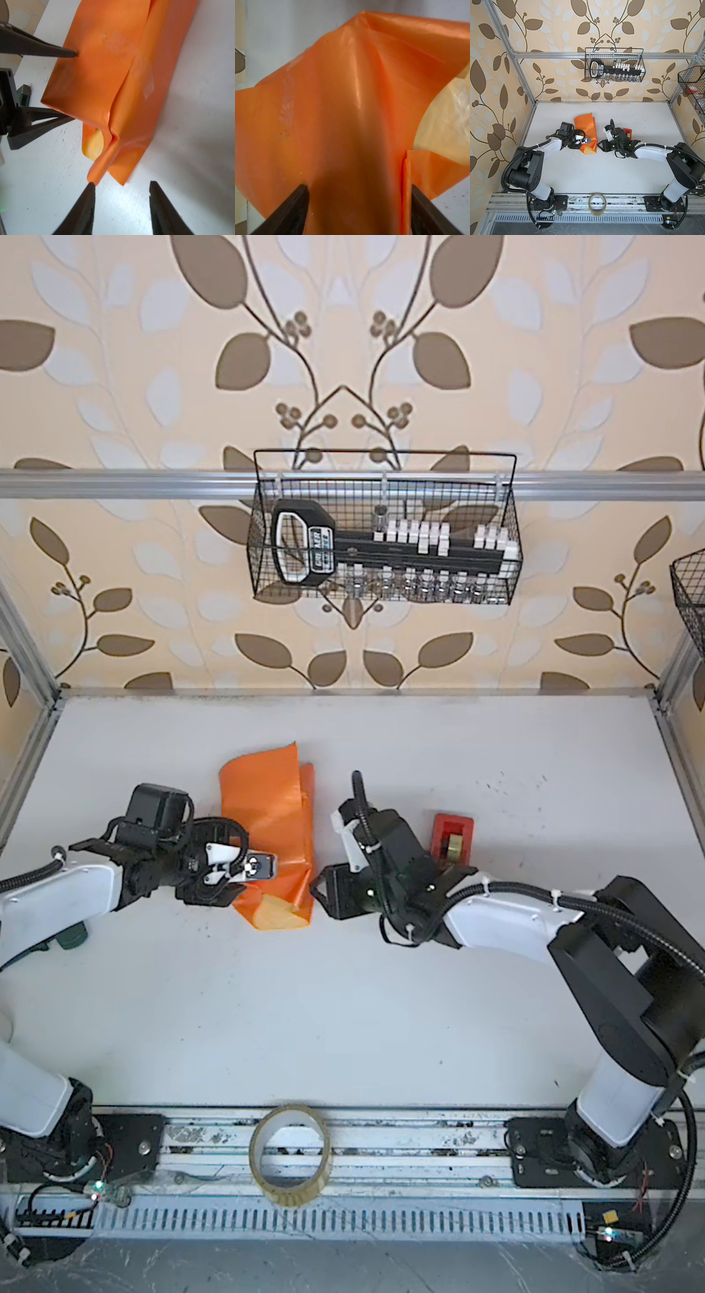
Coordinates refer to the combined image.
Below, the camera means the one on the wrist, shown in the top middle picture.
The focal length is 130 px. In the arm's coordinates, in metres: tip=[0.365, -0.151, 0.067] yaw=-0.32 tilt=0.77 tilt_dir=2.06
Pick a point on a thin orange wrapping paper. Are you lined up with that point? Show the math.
Thin orange wrapping paper: at (332, 102)
Spot straight below the gripper: (356, 193)
Gap right in the picture ≈ -0.003 m
Gap up in the picture ≈ 0.059 m
Picture right, in the arm's axes = (cos(yaw), sin(yaw)) = (cos(-0.32), sin(-0.32)) = (0.949, -0.315)
Picture up, in the arm's axes = (-sin(yaw), cos(yaw)) = (0.315, 0.949)
Move = gap right · picture right + gap up · picture up = -0.003 · (0.949, -0.315) + 0.059 · (0.315, 0.949) = (0.016, 0.057) m
New position = tip + move = (0.365, -0.151) + (0.016, 0.057) = (0.381, -0.094) m
Length of the move = √(0.016² + 0.057²) = 0.059 m
Lined up (within 0.02 m)? 0.059 ≥ 0.02, so no
